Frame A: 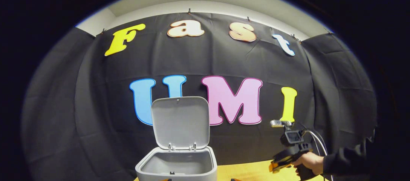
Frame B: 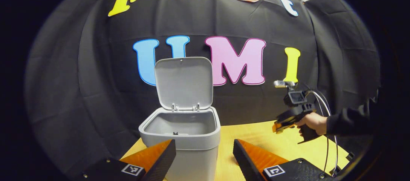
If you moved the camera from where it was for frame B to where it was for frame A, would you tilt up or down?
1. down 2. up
2.

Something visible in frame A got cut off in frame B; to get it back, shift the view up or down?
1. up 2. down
1.

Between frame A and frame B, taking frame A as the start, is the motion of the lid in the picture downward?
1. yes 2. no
2.

